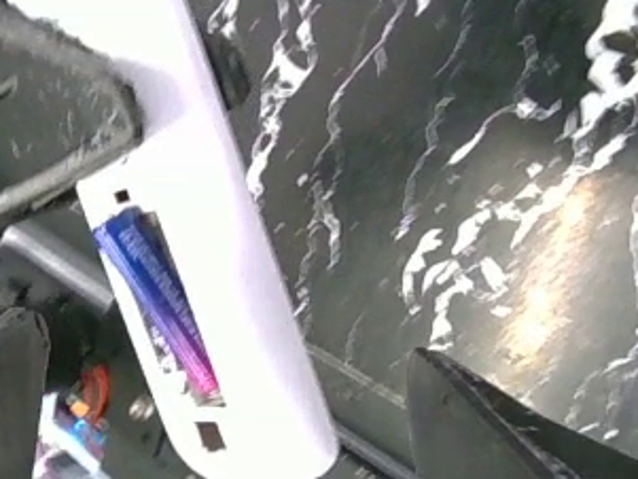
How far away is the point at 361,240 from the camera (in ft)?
1.342

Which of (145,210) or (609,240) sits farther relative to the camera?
(609,240)

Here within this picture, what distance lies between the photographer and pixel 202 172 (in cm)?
16.6

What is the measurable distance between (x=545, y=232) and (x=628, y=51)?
0.076 meters

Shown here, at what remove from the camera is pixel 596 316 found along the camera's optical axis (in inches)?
13.60

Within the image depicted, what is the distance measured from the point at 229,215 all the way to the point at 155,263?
0.76 inches

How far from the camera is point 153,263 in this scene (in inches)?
6.77

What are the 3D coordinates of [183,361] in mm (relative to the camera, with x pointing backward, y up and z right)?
(-177, -26, -29)

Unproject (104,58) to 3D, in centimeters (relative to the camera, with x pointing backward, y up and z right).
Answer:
(-16.2, 3.6, -4.3)

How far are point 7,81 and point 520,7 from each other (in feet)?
0.792

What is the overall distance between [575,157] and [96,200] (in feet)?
0.732

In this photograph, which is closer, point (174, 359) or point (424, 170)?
point (174, 359)

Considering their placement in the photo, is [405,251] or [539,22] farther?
[405,251]

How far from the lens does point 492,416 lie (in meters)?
0.112

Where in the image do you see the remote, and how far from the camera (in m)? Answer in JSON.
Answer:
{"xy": [168, 170], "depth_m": 0.166}

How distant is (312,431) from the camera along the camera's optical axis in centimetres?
17.7

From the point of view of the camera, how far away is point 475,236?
37.3cm

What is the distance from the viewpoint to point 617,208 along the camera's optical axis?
0.336 meters
